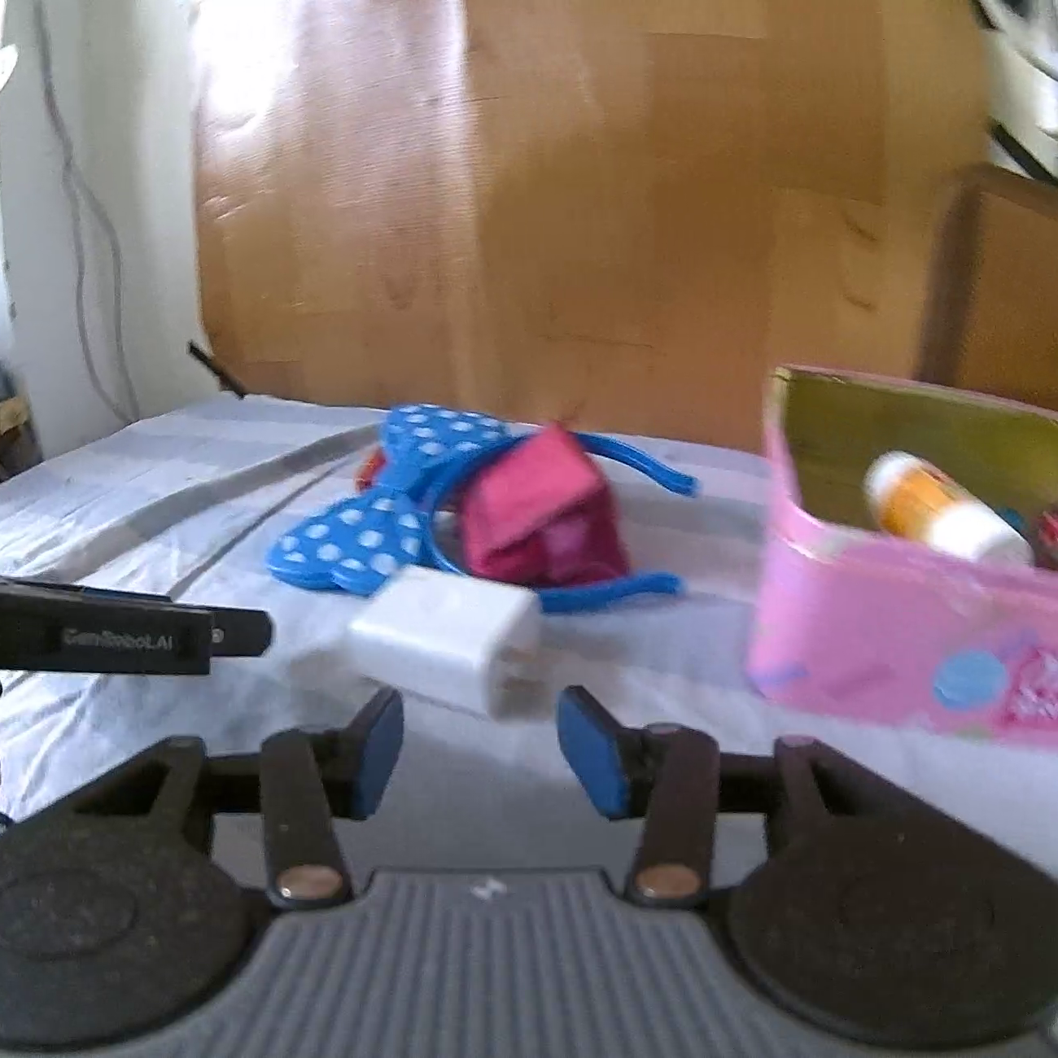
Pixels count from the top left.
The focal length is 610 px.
How should the pink tin at x=880, y=644 be displaced, using the camera's left/right, up/down and forward/back directions, so that it sits where the white rectangular plastic charger at x=445, y=640 is? (Unit: centimetres) -> Left by 14.4 cm, up by 0.1 cm, forward by 3.0 cm
Based on the photo, is the white rectangular plastic charger at x=445, y=640 too wide to grip with fingers that open to 4 cm? (yes/no) -> Yes
